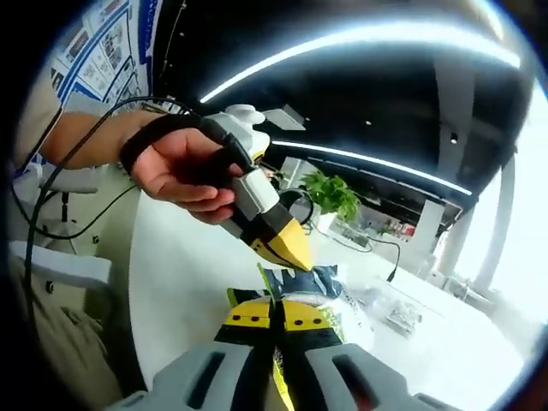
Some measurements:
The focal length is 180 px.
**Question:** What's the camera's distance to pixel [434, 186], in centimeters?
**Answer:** 341.4 centimeters.

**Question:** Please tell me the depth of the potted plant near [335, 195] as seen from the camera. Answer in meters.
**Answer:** 0.904 meters.

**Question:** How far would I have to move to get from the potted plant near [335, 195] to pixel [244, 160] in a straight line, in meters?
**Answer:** 0.814 meters.

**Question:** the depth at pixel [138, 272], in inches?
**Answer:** 4.8 inches.

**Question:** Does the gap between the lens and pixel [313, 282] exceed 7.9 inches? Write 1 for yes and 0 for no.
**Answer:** 0

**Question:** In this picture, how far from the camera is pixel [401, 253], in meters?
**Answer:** 0.990 meters.

